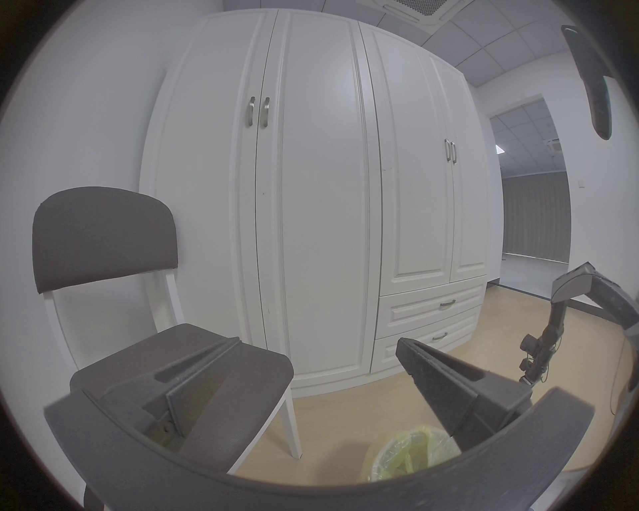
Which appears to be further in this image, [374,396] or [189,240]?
[374,396]

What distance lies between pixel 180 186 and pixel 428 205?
0.85 m

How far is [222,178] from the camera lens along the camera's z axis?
0.42 m

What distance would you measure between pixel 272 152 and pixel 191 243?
1.153 ft

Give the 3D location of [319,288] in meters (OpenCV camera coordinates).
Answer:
(0.003, 0.097, 0.535)

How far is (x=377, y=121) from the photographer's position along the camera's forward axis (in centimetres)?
49.4

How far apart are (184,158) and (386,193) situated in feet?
2.13

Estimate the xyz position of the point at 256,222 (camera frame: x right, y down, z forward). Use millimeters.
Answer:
(-177, -97, 464)

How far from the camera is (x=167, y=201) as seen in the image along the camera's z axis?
39.3 cm

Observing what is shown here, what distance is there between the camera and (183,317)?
40.8 centimetres

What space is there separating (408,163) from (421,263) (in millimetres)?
386

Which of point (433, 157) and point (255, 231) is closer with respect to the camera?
point (255, 231)

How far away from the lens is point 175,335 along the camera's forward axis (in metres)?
0.33

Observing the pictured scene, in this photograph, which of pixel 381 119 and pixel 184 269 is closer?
pixel 184 269

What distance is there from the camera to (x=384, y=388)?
0.63m

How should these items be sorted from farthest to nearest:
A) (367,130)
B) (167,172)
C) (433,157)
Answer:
(433,157) > (367,130) > (167,172)

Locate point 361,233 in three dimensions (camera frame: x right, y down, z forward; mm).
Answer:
(135, -77, 539)

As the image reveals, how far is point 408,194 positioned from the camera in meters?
0.56

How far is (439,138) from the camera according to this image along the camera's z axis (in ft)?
1.84

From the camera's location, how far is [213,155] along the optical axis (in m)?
0.41

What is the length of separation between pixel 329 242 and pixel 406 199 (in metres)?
0.33

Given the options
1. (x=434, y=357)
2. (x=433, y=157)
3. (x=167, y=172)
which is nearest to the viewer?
(x=434, y=357)

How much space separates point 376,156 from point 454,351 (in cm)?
110.9
